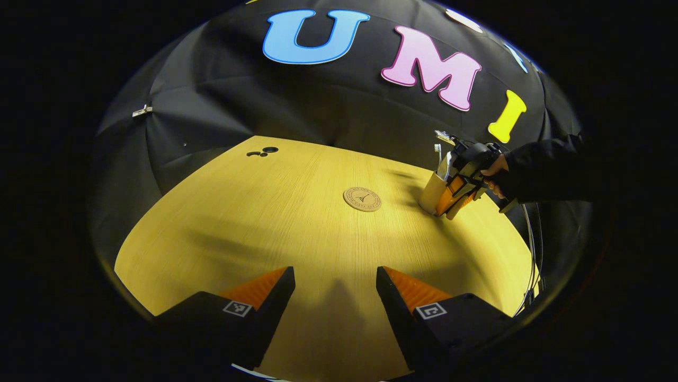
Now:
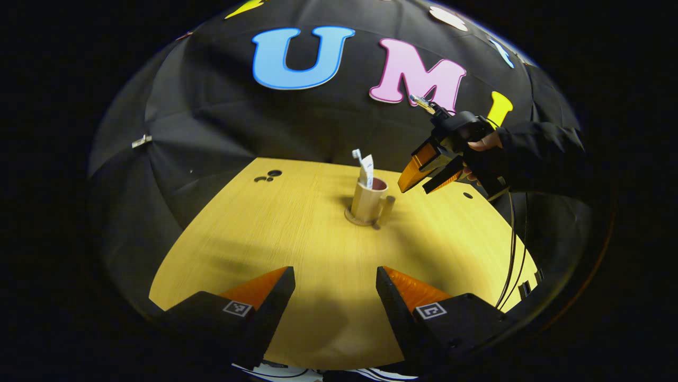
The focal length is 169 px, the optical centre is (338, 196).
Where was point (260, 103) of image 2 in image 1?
[265, 78]
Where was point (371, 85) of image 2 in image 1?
[383, 66]
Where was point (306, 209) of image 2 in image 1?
[297, 188]
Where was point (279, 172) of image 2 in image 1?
[276, 149]
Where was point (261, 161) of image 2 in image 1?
[258, 139]
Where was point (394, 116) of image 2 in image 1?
[406, 101]
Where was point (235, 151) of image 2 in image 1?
[233, 127]
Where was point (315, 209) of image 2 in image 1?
[308, 189]
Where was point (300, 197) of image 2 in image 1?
[293, 176]
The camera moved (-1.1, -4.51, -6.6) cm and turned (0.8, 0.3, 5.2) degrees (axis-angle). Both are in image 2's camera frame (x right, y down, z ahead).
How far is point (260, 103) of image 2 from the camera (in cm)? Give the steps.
Match in image 1: (265, 78)
Lens distortion: too large to triangulate
Estimated depth ≈ 46.0 cm
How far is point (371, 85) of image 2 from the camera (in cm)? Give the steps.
Match in image 1: (383, 66)
Lens distortion: too large to triangulate
Estimated depth ≈ 42.8 cm
